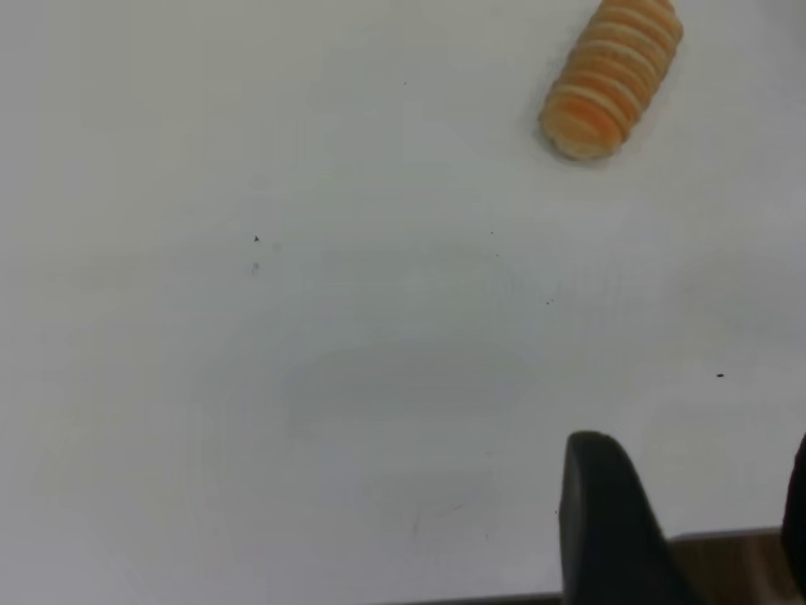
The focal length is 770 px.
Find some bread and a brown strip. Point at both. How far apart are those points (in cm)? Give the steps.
Bread: pixel (612, 74), depth ~ 50.7 cm
Brown strip: pixel (744, 567), depth ~ 41.3 cm
Gap in the image plane ~ 29.4 cm
Depth gap = 50.7 - 41.3 = 9.4 cm
Total distance = sqrt(gap in the image plane**2 + depth gap**2) = sqrt(29.4**2 + 9.4**2) = 30.9 cm
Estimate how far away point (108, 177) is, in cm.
53.4
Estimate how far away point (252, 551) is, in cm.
42.1
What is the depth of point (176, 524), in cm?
42.9
